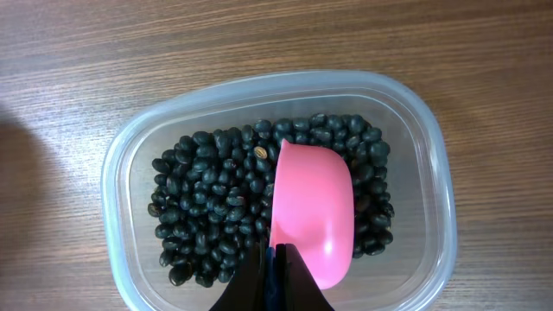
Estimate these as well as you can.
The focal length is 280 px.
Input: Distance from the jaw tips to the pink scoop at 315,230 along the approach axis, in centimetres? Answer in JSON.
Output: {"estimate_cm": 2.3}
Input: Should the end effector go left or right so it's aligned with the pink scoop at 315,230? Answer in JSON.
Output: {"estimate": "right"}
